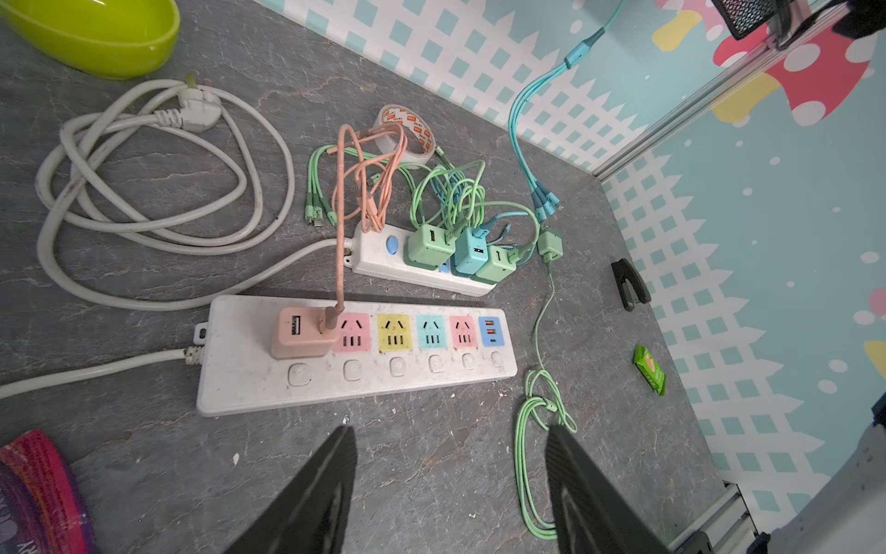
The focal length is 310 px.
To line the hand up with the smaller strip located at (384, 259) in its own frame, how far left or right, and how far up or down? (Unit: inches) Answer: left: 2.6 inches, down: 2.0 inches
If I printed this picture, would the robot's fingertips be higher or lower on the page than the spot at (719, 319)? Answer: lower
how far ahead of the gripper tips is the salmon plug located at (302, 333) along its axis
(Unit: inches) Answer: 4.1 inches
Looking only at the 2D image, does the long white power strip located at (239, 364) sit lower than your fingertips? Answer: no
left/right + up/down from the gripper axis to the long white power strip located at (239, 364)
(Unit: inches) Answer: left: 5.8 inches, down: 2.7 inches
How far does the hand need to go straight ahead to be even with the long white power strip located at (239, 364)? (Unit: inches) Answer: 4.1 inches
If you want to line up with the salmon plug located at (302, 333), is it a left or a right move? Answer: left
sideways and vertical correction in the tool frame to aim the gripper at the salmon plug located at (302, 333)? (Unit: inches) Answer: left: 3.8 inches, down: 1.7 inches
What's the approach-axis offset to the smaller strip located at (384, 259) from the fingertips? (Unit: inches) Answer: 9.1 inches
